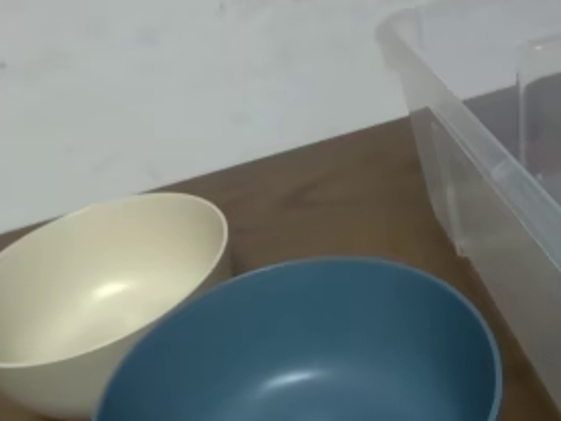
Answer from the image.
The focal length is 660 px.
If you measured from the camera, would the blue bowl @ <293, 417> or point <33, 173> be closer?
Between the blue bowl @ <293, 417> and point <33, 173>, the one more in the foreground is the blue bowl @ <293, 417>.
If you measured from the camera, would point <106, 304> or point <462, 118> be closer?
Between point <106, 304> and point <462, 118>, the one more in the foreground is point <462, 118>.
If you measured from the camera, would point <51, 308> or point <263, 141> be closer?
Between point <51, 308> and point <263, 141>, the one more in the foreground is point <51, 308>.
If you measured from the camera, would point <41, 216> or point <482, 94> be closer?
Between point <41, 216> and point <482, 94>, the one more in the foreground is point <482, 94>.
